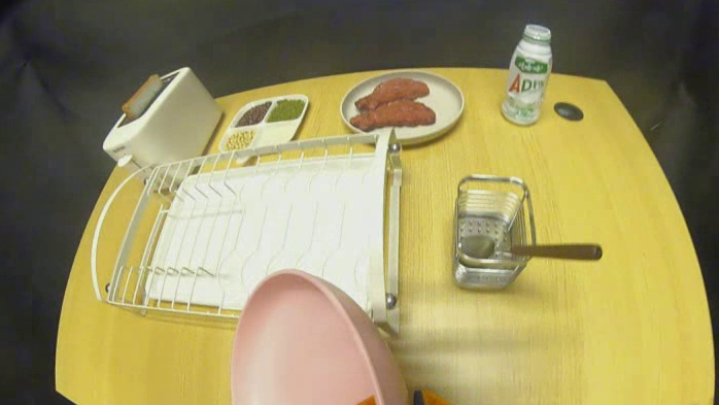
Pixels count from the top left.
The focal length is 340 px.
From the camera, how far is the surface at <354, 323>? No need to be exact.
12 cm

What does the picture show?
A wooden table holds a white dish rack, a toaster, a plate of reddish-brown food, a sectioned dish, a bottle and a metal basket with a utensil, with a pink dish in the foreground.

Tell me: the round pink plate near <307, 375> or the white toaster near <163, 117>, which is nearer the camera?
the round pink plate

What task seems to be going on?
Probably putting a dish in the rack.

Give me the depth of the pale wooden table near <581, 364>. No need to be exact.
25 cm

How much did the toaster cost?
Can't tell from the photo.

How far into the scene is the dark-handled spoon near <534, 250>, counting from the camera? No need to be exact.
25 cm

